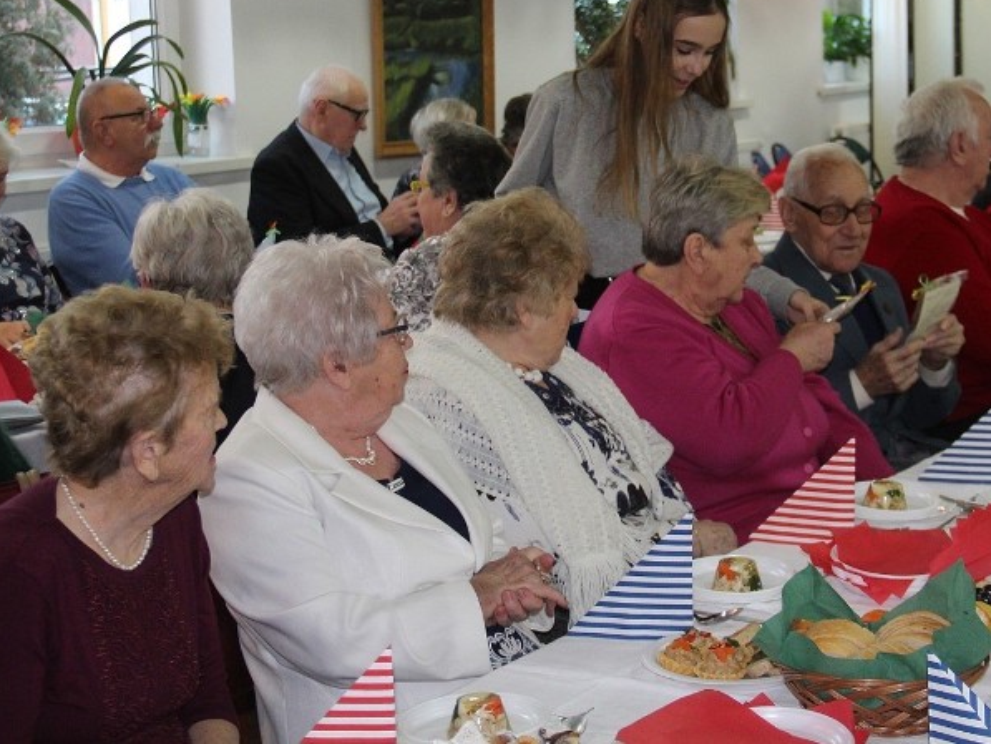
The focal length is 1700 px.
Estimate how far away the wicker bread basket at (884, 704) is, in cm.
180.5
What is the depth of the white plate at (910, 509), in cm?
269.3
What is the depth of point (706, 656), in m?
2.014
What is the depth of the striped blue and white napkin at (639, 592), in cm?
217.6
